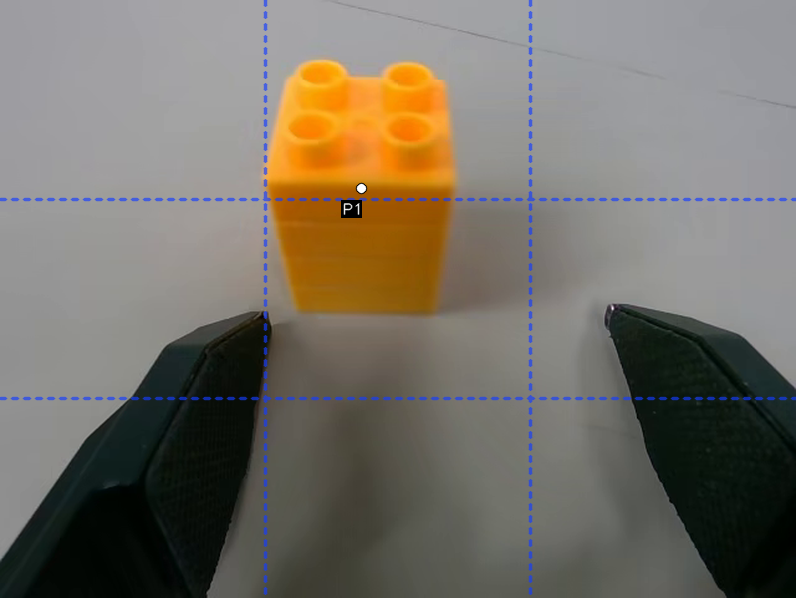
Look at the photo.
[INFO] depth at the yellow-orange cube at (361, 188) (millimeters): 79
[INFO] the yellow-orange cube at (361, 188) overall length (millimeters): 47
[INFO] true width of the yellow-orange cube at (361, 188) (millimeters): 30
